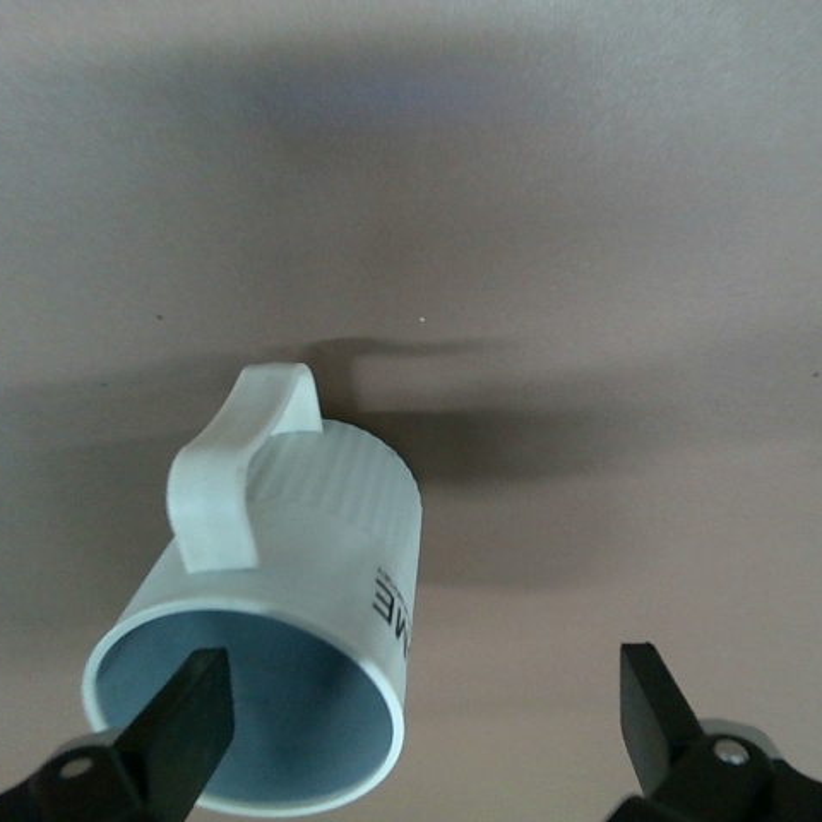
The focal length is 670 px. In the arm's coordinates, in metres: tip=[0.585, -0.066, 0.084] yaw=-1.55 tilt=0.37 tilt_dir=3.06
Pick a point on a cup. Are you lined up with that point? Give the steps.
Cup: pixel (286, 569)
Spot straight below the gripper: (449, 458)
Error right in the picture ~ -0.037 m
Error up in the picture ~ 0.016 m (as if seen from straight overhead; perspective puts the point's pixel below the landing spot)
Picture right, in the arm's axes = (cos(yaw), sin(yaw)) = (cos(-1.55), sin(-1.55)) = (0.021, -1.000)
Picture up, in the arm's axes = (-sin(yaw), cos(yaw)) = (1.000, 0.021)
Move = error right * picture right + error up * picture up = -0.037 * (0.021, -1.000) + 0.016 * (1.000, 0.021) = (0.015, 0.037) m
Target = tip + move = (0.585, -0.066) + (0.015, 0.037) = (0.600, -0.029) m
Length of the move = sqrt(0.015**2 + 0.037**2) = 0.040 m
Lined up (within 0.02 m)? 0.040 >= 0.02, so no
